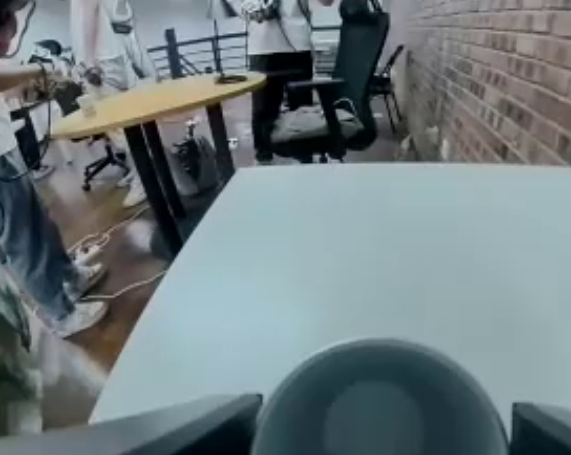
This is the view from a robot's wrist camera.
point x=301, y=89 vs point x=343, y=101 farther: point x=343, y=101
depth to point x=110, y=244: 190.0 centimeters
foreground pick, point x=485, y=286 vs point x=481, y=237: point x=485, y=286
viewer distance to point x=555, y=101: 49.7 centimeters
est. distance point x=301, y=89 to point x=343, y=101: 32.6 centimeters
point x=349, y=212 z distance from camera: 34.5 centimeters
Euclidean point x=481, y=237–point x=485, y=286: 6.8 centimeters
